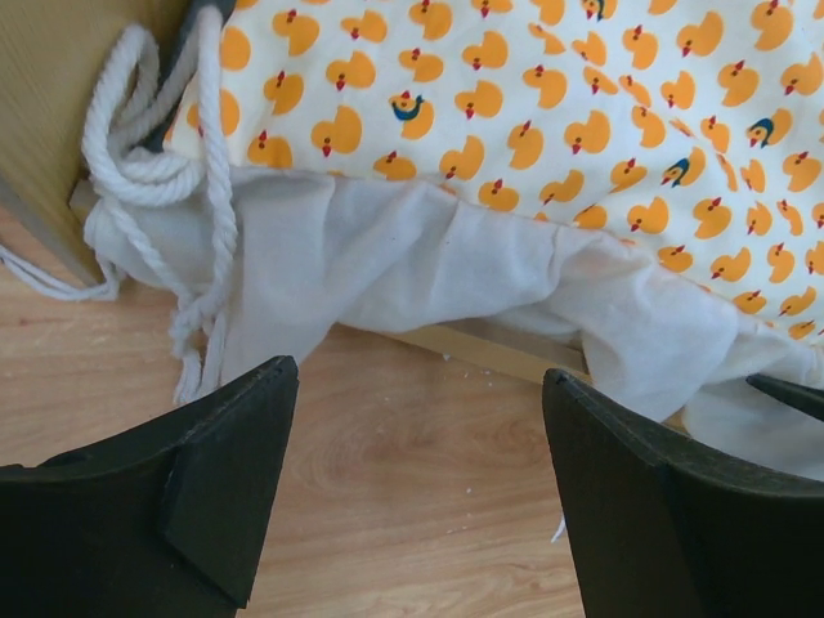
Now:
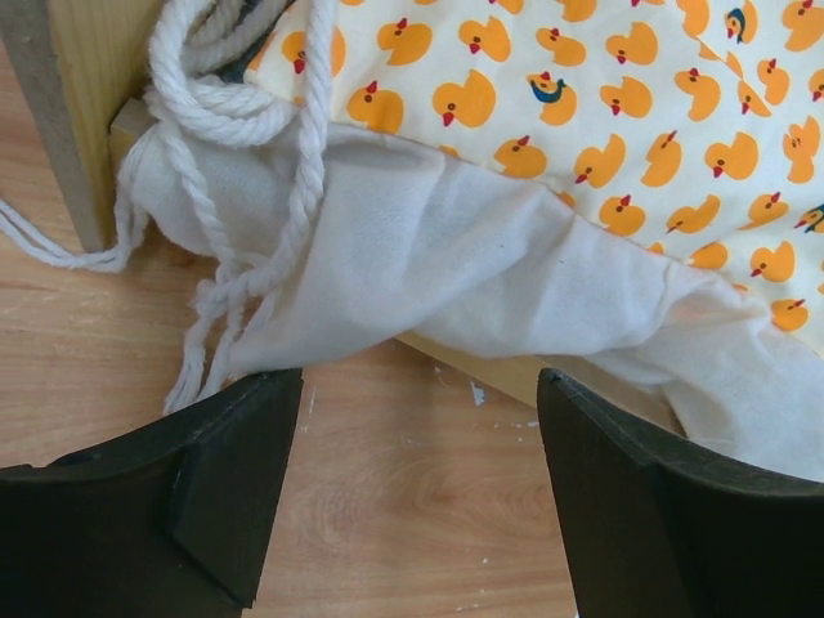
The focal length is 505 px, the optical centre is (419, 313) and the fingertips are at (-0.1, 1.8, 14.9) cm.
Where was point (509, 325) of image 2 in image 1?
[412, 302]
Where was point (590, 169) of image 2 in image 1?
[454, 167]
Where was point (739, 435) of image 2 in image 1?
[626, 372]
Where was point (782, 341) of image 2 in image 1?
[667, 287]
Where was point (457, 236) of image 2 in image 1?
[359, 237]
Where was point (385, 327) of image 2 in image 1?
[315, 323]
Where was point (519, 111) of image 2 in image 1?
[383, 132]
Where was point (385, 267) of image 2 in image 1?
[304, 276]
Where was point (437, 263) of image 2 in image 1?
[344, 264]
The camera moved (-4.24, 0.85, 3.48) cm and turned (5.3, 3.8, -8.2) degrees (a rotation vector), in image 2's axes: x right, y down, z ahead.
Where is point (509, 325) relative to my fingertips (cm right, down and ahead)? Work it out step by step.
Match in image 1: (412, 302)
Lens distortion: small
Corrected for the turn = (412, 302) rotated by (-5.3, -3.8, 8.2) degrees = (377, 345)
Parallax in x = 377 - 509 = -132 px
Pixels from centre = 377 - 419 = -42 px
Depth = (focal length * move right - pixels from centre * move ahead) / parallax = (505 * (-4.24) - (-42) * 3.48) / (-132) = (-2141.2 - (-146.16)) / (-132) = -1995.04 / (-132) = 15.1 cm
Right of the camera = (x - centre x) * depth / focal length = (509 - 419) * 15.1 / 505 = 2.7 cm
Down from the camera = (y - centre y) * depth / focal length = (325 - 313) * 15.1 / 505 = 0.4 cm
Offset = (right, down, depth) - fingertips = (2.7, 0.4, 15.1) - (-0.1, 1.8, 14.9) = (2.8, -1.4, 0.2) cm
Is that point where the fingertips would close? maybe
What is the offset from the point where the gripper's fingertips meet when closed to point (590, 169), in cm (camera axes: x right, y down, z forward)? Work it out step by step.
Match in image 1: (454, 167)
Lens distortion: small
Corrected for the turn = (454, 167) rotated by (-5.3, -3.8, 8.2) degrees = (437, 221)
Parallax in x = 437 - 590 = -153 px
Pixels from centre = 437 - 419 = 18 px
Depth = (focal length * move right - pixels from centre * move ahead) / parallax = (505 * (-4.24) - 18 * 3.48) / (-153) = (-2141.2 - 62.64) / (-153) = -2203.84 / (-153) = 14.4 cm
Right of the camera = (x - centre x) * depth / focal length = (590 - 419) * 14.4 / 505 = 4.9 cm
Down from the camera = (y - centre y) * depth / focal length = (169 - 313) * 14.4 / 505 = -4.1 cm
Offset = (right, down, depth) - fingertips = (4.9, -4.1, 14.4) - (-0.1, 1.8, 14.9) = (5.0, -5.9, -0.5) cm
Is that point where the fingertips would close? no
